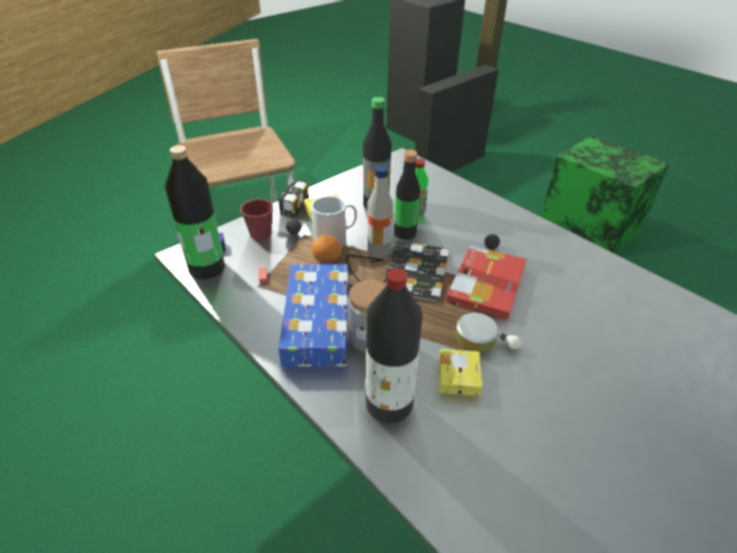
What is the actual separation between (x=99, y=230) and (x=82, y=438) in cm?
123.4

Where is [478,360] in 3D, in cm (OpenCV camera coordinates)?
(21.3, 16.2, 102.6)

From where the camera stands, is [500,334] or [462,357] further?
[500,334]

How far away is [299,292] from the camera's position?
3.706 feet

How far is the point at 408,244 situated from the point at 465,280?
0.635 ft

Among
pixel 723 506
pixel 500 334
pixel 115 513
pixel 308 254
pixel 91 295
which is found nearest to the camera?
pixel 723 506

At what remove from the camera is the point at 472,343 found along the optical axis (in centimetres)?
105.9

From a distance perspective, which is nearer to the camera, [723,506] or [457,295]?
[723,506]

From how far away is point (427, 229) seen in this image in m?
1.401

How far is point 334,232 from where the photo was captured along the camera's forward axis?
1293mm

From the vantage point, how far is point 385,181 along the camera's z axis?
3.893 ft

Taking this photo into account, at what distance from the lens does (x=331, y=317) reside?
3.519ft

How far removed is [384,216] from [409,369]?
0.467 m

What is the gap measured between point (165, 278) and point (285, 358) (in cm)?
154.8

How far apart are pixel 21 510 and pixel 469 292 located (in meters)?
1.468

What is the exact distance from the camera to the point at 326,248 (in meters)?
1.244

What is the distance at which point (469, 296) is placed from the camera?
46.04 inches

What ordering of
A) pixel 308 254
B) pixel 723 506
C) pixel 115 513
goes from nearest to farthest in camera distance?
pixel 723 506, pixel 308 254, pixel 115 513

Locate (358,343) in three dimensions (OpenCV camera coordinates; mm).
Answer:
(-20, 135, 1057)

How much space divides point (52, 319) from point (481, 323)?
1.873 meters

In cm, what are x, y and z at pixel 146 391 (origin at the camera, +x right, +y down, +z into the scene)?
(-79.6, 41.2, 190.3)

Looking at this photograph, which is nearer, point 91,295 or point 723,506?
point 723,506

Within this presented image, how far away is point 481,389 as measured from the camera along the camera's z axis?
100.5 cm
